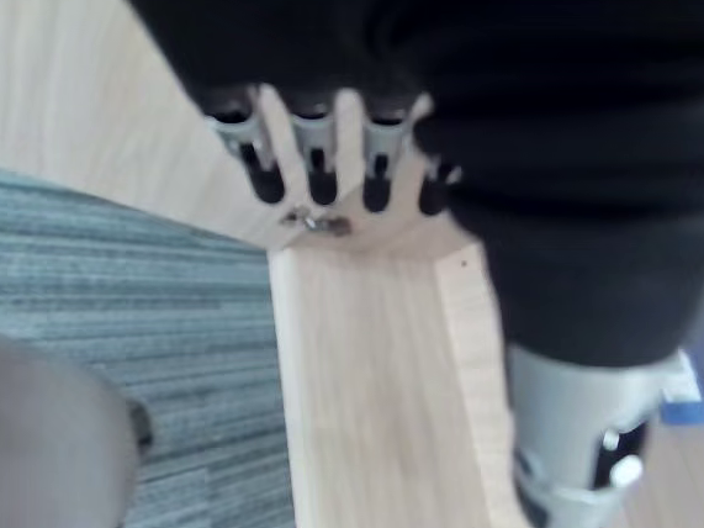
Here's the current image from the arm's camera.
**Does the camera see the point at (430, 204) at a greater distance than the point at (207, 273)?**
nope

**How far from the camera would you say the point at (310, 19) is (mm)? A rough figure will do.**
about 56 mm

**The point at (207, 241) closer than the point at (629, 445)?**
nope

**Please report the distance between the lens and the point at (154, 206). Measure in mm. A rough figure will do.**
about 479 mm

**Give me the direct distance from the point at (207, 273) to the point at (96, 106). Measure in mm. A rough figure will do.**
about 276 mm

